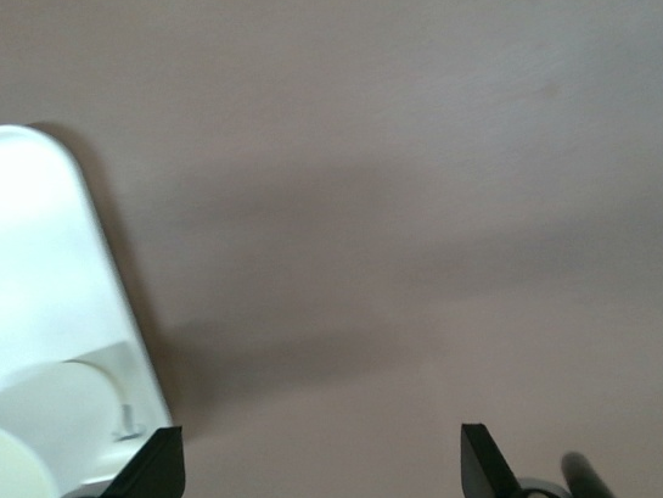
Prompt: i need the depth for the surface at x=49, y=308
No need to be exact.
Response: ~29 cm

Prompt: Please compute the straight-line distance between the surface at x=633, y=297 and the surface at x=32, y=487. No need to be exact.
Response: ~33 cm

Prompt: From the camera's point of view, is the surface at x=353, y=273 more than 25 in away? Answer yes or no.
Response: No

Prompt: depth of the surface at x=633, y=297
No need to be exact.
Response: ~26 cm

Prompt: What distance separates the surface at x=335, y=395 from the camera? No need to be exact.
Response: ~29 cm

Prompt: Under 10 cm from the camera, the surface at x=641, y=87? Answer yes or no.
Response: No

